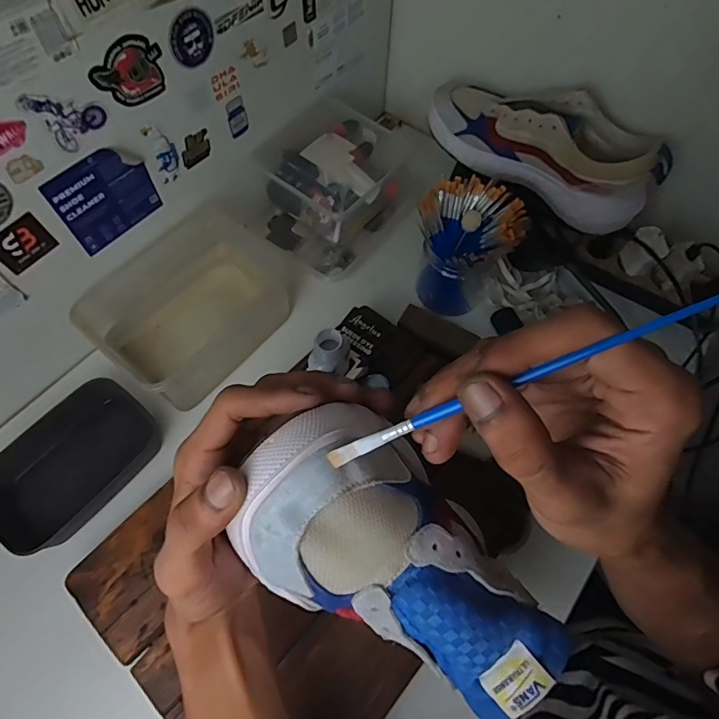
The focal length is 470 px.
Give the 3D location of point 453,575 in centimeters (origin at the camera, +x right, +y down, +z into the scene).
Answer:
(4.8, 11.1, 25.0)

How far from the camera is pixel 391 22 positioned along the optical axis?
2.200ft

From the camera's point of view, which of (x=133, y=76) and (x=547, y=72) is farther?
(x=547, y=72)

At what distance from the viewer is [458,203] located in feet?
1.773

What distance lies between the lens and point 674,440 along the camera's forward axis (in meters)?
0.174

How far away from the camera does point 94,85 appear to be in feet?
1.303

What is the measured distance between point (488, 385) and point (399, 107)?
746 mm

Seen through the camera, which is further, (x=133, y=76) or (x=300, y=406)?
(x=133, y=76)

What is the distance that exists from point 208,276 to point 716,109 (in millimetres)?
609

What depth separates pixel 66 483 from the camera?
1.674ft

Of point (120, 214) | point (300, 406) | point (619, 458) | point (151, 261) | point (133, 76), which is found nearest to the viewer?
point (619, 458)

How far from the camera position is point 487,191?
0.536 metres

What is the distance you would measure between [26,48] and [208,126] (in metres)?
0.199

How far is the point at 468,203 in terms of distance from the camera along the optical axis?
544mm

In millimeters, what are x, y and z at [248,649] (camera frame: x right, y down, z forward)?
(-67, 173, 290)

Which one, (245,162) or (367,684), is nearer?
(367,684)

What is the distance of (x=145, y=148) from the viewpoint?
0.474m

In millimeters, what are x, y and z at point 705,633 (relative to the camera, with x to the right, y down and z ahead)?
(221, 174, 313)

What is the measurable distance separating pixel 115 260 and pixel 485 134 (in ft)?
1.549

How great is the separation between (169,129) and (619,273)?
56.8cm

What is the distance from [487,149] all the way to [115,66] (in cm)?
42.1

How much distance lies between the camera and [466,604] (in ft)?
0.819

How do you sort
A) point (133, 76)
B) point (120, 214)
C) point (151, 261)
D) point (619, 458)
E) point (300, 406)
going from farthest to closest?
point (151, 261) > point (120, 214) > point (133, 76) > point (300, 406) > point (619, 458)
